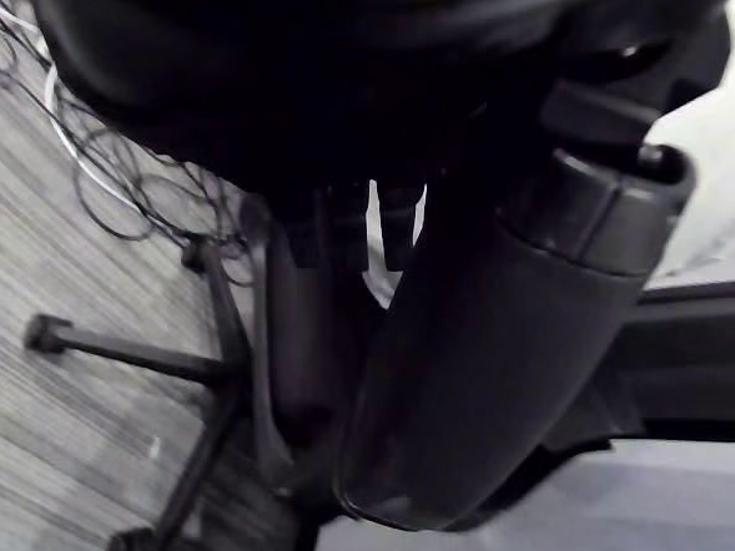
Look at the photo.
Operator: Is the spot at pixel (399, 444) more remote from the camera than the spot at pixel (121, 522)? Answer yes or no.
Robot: no
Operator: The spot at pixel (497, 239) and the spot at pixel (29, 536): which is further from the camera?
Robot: the spot at pixel (29, 536)
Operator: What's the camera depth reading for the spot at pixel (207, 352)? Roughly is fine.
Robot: 847mm
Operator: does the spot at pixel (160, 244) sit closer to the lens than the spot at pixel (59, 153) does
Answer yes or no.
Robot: no
